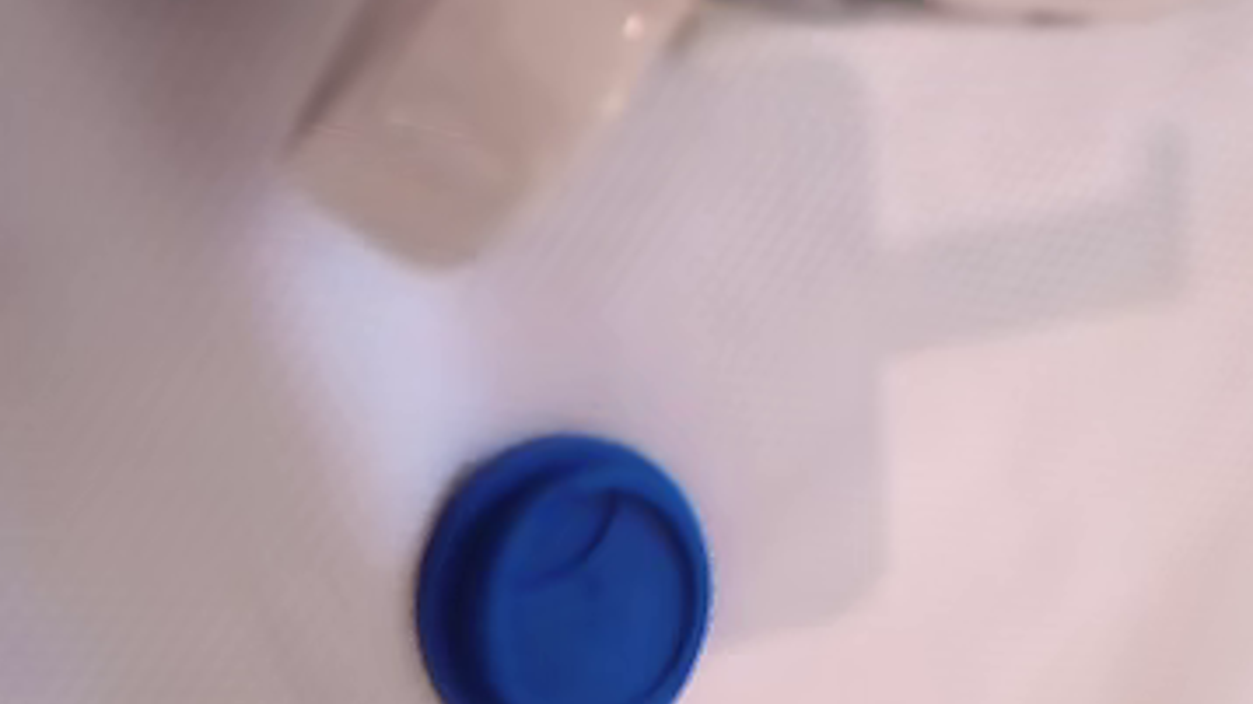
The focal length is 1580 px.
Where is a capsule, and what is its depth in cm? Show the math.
Pixel: (565, 597)
Edges: (414, 600), (712, 600)
Size in pixels = 712 - 414 = 298 px
Physical size: about 4.0 cm
Distance = focal length * physical size / size in pixels = 1580 * 4.0 / 298 = 21.2 cm
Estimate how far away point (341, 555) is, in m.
0.20
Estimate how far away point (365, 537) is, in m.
0.20
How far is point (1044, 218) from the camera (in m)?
0.23
